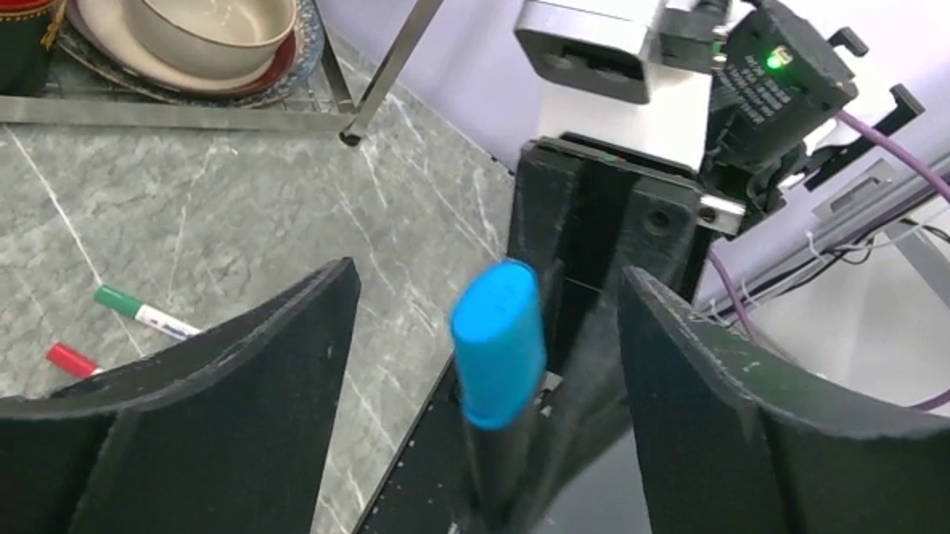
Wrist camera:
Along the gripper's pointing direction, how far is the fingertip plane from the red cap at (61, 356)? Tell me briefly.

The red cap at (61, 356) is 9.6 cm ahead.

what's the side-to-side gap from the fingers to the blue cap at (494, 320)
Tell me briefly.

Should be 0.2 cm to the right.

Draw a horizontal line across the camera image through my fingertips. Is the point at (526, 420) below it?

Yes.

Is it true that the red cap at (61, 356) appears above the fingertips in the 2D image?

No.

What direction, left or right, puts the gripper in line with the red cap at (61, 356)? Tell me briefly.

For the red cap at (61, 356), it's left.

